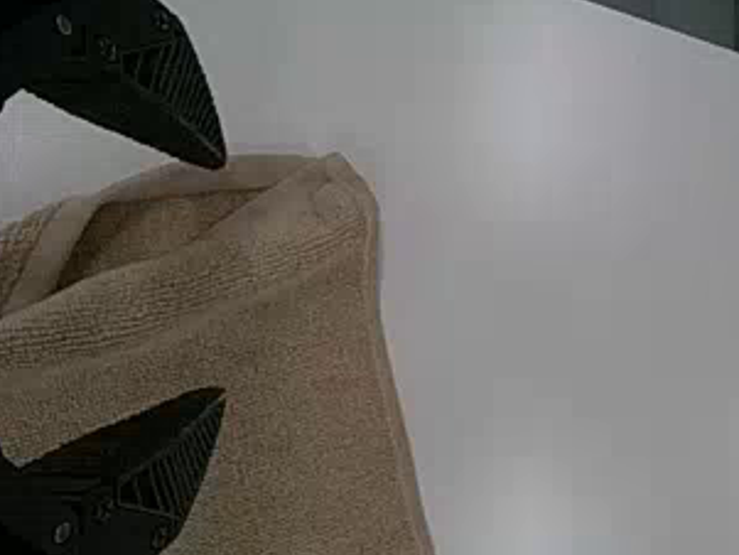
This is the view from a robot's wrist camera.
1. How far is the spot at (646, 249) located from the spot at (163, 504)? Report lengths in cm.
31.8 cm
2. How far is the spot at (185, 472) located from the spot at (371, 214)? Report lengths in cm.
14.2 cm
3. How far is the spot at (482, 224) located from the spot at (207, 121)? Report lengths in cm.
16.9 cm
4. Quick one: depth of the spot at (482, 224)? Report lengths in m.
0.293 m
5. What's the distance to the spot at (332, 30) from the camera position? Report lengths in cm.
26.3 cm
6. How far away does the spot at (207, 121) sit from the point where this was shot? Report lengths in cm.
16.8 cm
